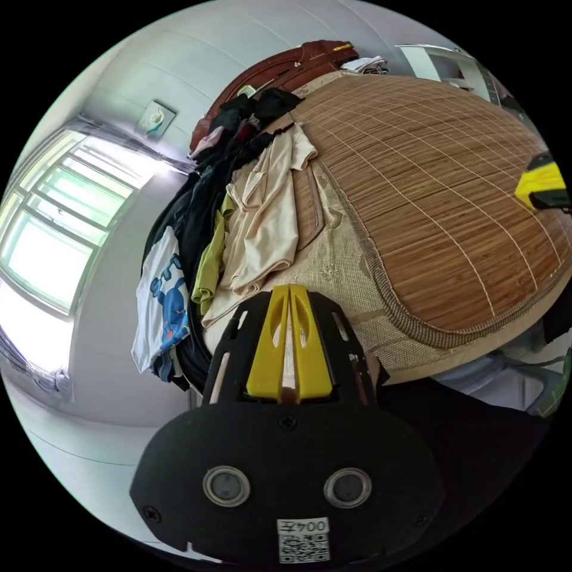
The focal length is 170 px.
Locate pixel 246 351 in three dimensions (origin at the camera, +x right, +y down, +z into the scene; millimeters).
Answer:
(-19, 28, 74)

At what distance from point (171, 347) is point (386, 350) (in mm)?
485

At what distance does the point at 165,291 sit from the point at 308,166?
52.7cm

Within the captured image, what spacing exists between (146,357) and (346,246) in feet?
1.95

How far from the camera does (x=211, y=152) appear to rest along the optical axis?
0.92 m

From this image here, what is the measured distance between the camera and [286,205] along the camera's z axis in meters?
0.33

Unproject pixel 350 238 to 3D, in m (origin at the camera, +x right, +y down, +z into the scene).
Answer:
(0.081, -0.071, 0.204)

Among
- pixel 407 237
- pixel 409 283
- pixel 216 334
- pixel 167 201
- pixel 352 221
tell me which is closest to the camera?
pixel 409 283

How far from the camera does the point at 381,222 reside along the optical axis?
18.7cm

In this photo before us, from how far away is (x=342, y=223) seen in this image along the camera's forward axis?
9.09 inches

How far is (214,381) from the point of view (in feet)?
0.21

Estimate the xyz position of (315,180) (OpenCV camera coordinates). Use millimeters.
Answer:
(62, -251, 324)

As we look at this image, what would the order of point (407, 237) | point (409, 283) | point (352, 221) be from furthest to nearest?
point (352, 221), point (407, 237), point (409, 283)

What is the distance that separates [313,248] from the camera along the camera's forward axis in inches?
9.18

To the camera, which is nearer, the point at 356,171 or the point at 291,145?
the point at 356,171

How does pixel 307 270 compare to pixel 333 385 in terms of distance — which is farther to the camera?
pixel 307 270

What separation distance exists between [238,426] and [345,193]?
32.5cm

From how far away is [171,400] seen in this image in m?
1.21

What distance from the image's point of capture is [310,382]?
6.4 cm

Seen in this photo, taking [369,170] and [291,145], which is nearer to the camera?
[369,170]

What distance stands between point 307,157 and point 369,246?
13.92 inches

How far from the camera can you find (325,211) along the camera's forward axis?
0.875 feet

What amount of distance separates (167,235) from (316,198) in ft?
1.66
